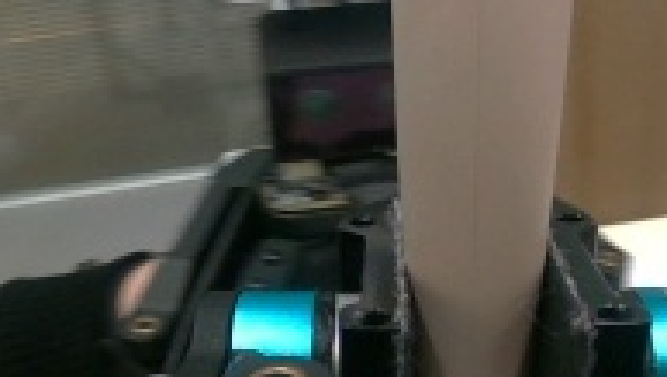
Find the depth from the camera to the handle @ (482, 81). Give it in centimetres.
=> 7.6
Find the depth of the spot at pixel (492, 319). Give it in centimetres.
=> 8.8
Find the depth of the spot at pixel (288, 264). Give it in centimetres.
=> 17.3
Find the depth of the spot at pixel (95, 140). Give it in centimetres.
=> 280.7
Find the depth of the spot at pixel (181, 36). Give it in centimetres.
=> 270.9
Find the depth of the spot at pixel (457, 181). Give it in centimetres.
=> 8.1
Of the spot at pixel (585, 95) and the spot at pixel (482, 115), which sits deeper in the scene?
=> spot at pixel (585, 95)
